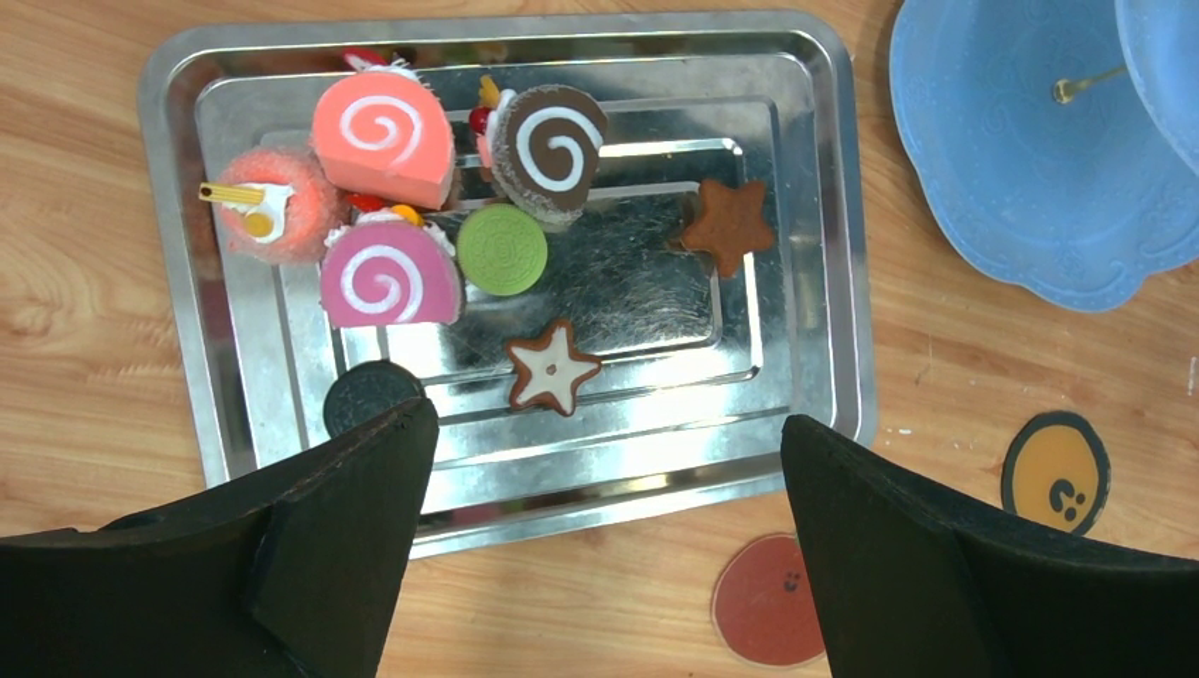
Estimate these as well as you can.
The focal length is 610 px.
> In this photo, which edge of the frosted pink cake faces toward the brown star near (724,226): left or right?
a) left b) right
b
> Taking error as where the robot ended minus where it should be, in image x increasing rightward: if it should be at the frosted pink cake but ended at the iced star near (552,367), is the error positive or negative?
a) positive b) negative
a
> To push the green disc toward the brown star near (724,226), which side of the green disc does my hand go on, right or left, from the camera's view?
a) left b) right
a
> Which side should I shove the steel tray near (827,254) from, right or left, so it slides out of the frame across the more distant side edge?
a) left b) right
b
